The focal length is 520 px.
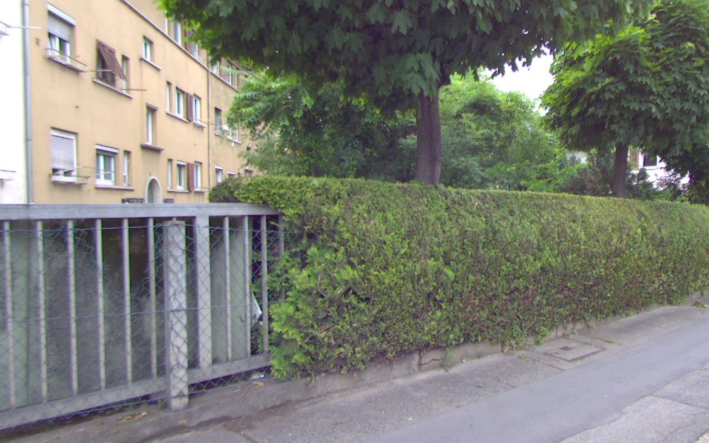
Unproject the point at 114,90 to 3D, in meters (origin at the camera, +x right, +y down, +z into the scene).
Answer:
(-7.38, -3.92, 16.72)

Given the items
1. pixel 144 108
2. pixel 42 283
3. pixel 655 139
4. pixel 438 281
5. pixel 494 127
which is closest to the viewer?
pixel 42 283

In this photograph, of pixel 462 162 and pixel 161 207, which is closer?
pixel 161 207

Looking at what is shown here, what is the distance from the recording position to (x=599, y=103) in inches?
264

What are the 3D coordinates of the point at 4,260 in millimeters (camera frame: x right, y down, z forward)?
(-1806, 194, 2845)

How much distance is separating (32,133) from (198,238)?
38.3 ft

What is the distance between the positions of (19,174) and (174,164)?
954 centimetres

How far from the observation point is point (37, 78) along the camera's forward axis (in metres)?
13.0

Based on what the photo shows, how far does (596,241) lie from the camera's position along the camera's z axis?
602cm

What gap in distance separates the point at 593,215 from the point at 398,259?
3228mm

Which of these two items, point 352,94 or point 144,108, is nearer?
point 352,94

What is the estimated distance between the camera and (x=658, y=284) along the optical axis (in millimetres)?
7387

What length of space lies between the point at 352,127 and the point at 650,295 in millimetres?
8161

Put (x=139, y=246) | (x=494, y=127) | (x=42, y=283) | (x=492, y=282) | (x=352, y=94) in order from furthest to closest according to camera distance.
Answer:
(x=494, y=127), (x=352, y=94), (x=492, y=282), (x=139, y=246), (x=42, y=283)

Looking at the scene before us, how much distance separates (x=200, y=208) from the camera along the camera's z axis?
132 inches

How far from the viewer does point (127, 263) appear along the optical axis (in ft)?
10.6

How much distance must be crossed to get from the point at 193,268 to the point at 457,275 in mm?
2239

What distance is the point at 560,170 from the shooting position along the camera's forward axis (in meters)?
12.2

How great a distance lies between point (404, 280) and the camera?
4096 millimetres

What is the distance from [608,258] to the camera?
6.20 metres

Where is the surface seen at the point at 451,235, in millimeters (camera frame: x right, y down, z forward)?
(847, 115, 4471)

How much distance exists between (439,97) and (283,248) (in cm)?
215
